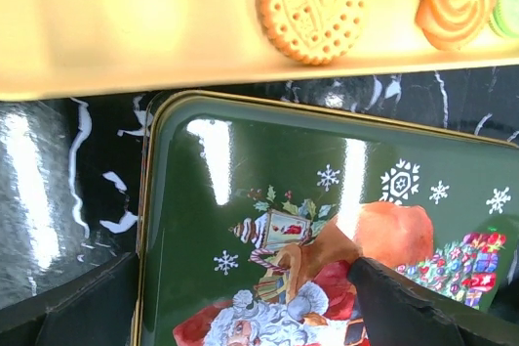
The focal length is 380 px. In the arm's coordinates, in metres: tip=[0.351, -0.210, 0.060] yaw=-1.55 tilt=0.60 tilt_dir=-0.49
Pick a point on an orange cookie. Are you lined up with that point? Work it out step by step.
Orange cookie: pixel (313, 20)
Going straight down, the gripper lands at: (248, 268)
Offset right in the image ~ 0.038 m
Offset up in the image ~ 0.094 m
Image right, in the arm's axes = (cos(yaw), sin(yaw)) = (cos(-1.55), sin(-1.55)) = (0.021, -1.000)
Image up, in the arm's axes = (-sin(yaw), cos(yaw)) = (1.000, 0.021)
Move = offset right * image right + offset up * image up = 0.038 * (0.021, -1.000) + 0.094 * (1.000, 0.021) = (0.095, -0.036) m
New position = tip + move = (0.351, -0.210) + (0.095, -0.036) = (0.446, -0.246) m
Distance to move = sqrt(0.095**2 + (-0.036)**2) = 0.102 m
Lined up (within 0.02 m)? 0.102 >= 0.02, so no
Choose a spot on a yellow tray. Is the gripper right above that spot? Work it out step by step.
Yellow tray: pixel (19, 40)
Going straight down, the gripper lands at: (248, 268)
Offset right in the image ~ -0.075 m
Offset up in the image ~ 0.083 m
Image right, in the arm's axes = (cos(yaw), sin(yaw)) = (cos(-1.55), sin(-1.55)) = (0.021, -1.000)
Image up, in the arm's axes = (-sin(yaw), cos(yaw)) = (1.000, 0.021)
Move = offset right * image right + offset up * image up = -0.075 * (0.021, -1.000) + 0.083 * (1.000, 0.021) = (0.081, 0.077) m
New position = tip + move = (0.351, -0.210) + (0.081, 0.077) = (0.432, -0.133) m
Distance to move = sqrt(0.081**2 + 0.077**2) = 0.112 m
Lined up (within 0.02 m)? 0.112 >= 0.02, so no
